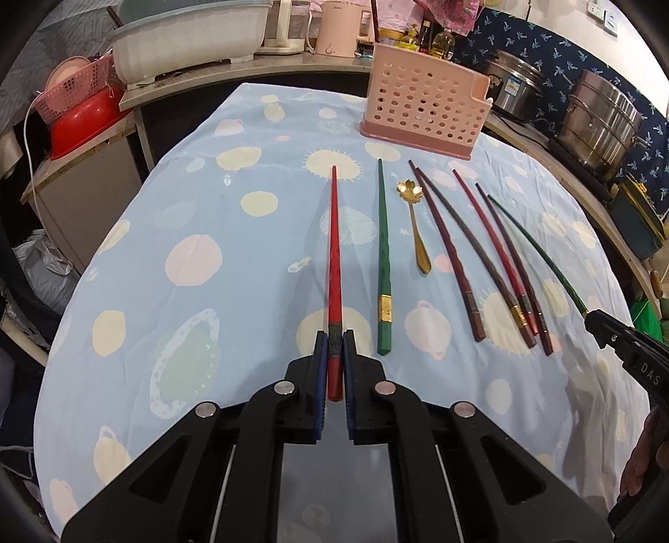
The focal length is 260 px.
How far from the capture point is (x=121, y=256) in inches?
6.24

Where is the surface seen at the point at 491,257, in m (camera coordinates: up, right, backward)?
(0.013, 0.153, -0.217)

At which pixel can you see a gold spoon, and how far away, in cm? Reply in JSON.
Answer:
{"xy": [415, 222], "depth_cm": 23.0}

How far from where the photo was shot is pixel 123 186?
43.8cm

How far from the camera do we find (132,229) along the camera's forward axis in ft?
0.586

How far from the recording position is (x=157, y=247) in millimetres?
170

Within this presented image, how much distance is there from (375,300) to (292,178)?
15.1 centimetres

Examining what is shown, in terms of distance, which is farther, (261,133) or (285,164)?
(261,133)

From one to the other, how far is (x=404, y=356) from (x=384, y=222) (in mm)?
119

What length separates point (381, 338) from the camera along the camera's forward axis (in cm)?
15.1

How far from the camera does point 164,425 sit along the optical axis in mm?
98

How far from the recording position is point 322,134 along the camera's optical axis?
32.2cm

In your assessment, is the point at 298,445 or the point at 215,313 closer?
the point at 298,445

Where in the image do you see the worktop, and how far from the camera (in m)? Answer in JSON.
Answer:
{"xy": [201, 234], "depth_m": 0.185}

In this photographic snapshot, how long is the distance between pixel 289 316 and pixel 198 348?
6.0 centimetres

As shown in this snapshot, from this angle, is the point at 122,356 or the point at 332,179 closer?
the point at 122,356

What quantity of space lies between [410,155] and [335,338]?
29.0cm

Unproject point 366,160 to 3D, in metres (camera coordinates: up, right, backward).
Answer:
(0.133, 0.038, -0.287)

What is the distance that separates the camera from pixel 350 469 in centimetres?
10.2

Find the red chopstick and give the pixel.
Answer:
(333,267)
